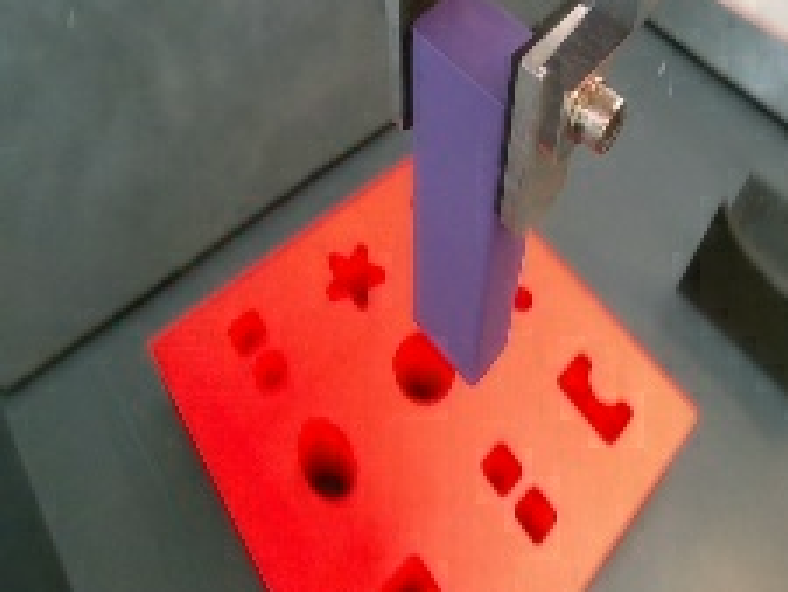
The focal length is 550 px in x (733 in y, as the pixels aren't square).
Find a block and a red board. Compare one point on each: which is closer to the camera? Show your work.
Block: pixel (464, 260), depth ≈ 16.8 cm
Red board: pixel (415, 530), depth ≈ 27.4 cm
Compare the depths: 16.8 < 27.4
Answer: block
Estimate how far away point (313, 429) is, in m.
0.30
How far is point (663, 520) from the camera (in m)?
0.34
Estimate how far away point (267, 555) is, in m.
0.26
